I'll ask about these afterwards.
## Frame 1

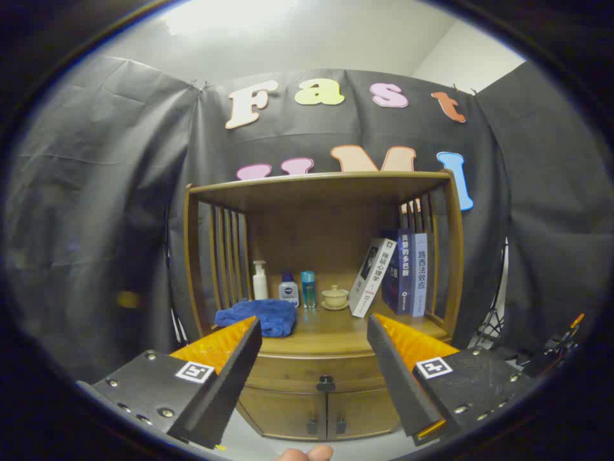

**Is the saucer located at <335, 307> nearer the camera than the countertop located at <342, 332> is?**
Nope

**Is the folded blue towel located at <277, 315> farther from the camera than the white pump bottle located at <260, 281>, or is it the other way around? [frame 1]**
white pump bottle

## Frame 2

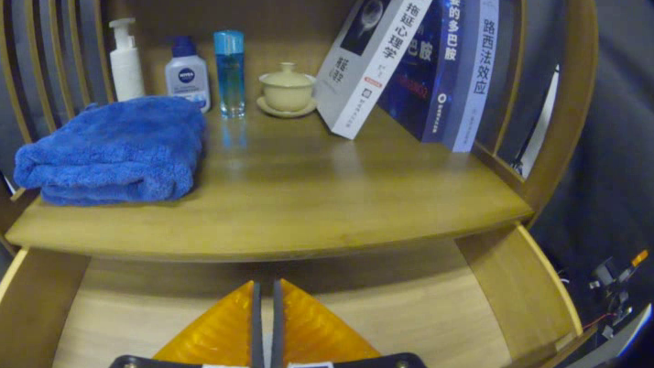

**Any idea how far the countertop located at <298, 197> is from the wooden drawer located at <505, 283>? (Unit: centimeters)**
26.6

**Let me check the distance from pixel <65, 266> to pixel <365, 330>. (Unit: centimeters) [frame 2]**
32.4

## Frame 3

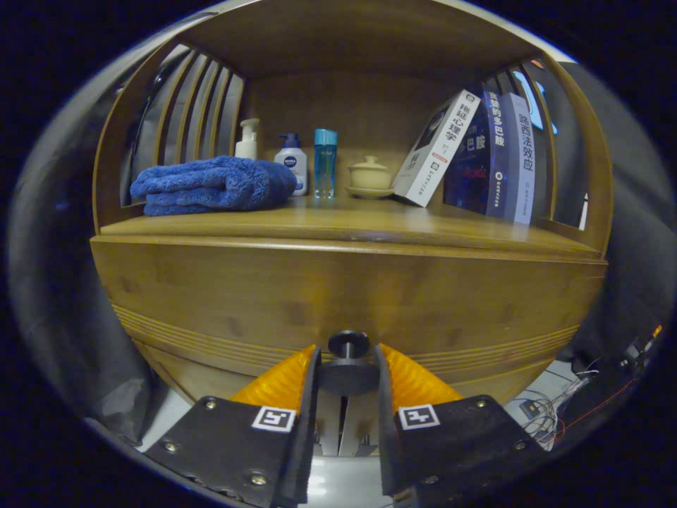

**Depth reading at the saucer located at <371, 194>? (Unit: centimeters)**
35.6

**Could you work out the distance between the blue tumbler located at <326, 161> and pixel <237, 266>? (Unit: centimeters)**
30.2

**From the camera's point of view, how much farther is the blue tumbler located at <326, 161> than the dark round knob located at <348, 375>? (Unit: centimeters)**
25.4

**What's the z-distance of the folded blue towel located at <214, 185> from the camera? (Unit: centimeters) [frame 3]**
17.7

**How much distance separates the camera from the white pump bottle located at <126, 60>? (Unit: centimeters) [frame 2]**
31.6

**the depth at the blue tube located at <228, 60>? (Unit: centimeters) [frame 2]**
34.4

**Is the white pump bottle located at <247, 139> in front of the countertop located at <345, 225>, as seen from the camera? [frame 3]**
Nope

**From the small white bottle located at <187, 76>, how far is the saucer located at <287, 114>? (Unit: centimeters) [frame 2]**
15.6

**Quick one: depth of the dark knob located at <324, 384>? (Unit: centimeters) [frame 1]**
30.3

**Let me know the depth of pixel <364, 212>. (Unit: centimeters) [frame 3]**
19.8

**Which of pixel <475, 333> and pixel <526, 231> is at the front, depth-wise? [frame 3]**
pixel <475, 333>

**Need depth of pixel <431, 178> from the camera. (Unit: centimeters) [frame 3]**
27.9

